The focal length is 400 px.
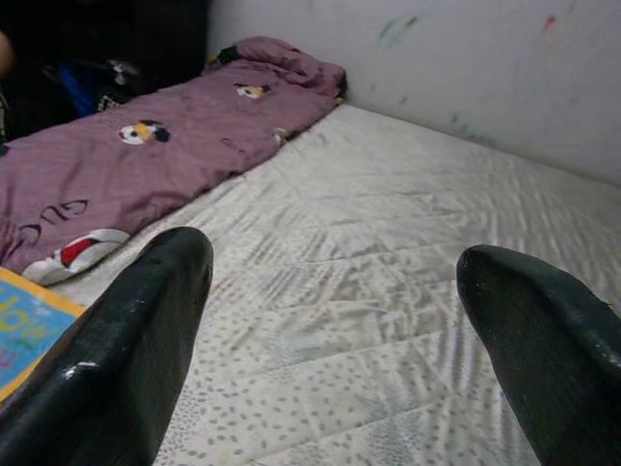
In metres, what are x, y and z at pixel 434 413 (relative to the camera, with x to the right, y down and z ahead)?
(0.148, 0.218, 0.476)

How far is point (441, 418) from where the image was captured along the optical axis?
47.1 cm

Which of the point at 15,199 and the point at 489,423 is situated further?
the point at 15,199

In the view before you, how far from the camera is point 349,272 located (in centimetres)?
66.2

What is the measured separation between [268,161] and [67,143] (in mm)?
417

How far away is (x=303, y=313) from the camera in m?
0.570

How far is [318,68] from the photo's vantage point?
4.267ft

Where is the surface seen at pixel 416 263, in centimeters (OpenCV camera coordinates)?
(18.9, 5.5, 71.1)

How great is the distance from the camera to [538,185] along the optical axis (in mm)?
1102

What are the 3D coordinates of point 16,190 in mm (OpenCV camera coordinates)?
(-479, -69, 636)

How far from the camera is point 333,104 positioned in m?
1.291

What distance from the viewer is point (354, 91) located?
4.518 ft

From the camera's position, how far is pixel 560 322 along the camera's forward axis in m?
0.065

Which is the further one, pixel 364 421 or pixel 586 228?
pixel 586 228

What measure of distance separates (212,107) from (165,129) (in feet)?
0.621

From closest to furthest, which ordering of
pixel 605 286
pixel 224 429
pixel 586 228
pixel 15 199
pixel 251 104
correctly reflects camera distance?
pixel 224 429, pixel 15 199, pixel 605 286, pixel 586 228, pixel 251 104

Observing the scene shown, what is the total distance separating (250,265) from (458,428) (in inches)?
14.49

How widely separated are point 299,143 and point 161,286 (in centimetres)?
100.8

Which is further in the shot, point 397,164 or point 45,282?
point 397,164

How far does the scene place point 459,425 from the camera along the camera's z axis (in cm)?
46.8

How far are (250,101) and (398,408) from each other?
0.947 meters

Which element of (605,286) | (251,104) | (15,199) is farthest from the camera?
(251,104)

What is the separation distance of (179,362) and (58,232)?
1.985 ft
